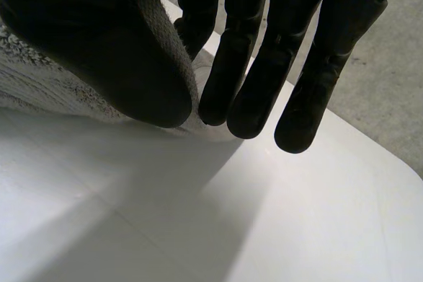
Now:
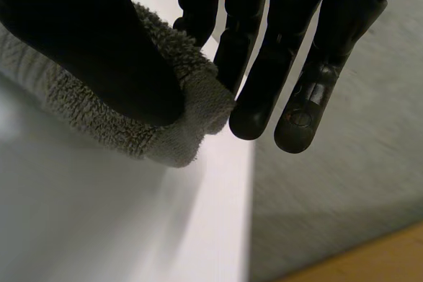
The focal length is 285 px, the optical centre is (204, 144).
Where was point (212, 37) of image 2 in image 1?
[336, 157]
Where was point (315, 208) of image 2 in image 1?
out of view
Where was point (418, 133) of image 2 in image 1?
out of view
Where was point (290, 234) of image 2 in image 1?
out of view
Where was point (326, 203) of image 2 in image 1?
out of view
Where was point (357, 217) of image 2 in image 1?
out of view
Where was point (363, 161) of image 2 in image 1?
out of view
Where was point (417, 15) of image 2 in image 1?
out of view
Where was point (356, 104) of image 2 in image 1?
out of view
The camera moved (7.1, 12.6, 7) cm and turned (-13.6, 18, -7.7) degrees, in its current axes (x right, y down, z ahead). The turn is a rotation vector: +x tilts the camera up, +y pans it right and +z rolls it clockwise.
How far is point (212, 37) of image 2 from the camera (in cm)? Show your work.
Same point in image 1: (336, 157)
Lens distortion: small
With the camera's turn undone = (336, 157) rotated by (13.6, -18, 7.7) degrees = (241, 101)
Parallax in y = 101 − 37 = 64 px
Pixels from centre = 101 − 144 = -43 px
Depth = (focal length × move down − pixels from centre × move ahead) ÷ parallax = (285 × 12.6 − (-43) × 7) ÷ 64 = (3591 − (-301)) ÷ 64 = 3892 ÷ 64 = 60.8 cm
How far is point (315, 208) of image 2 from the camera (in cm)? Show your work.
Same point in image 1: out of view, so can't triangulate
Depth by eye ≈ 76.6 cm
